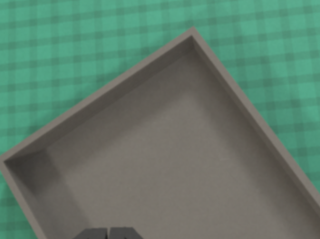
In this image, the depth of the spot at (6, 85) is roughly 39.5 centimeters.
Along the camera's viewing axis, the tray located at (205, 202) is 34.8 centimeters out.
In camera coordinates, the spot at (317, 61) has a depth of 36.4 centimeters.
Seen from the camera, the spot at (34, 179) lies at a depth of 37.0 centimeters.
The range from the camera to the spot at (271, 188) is 34.4 centimeters.
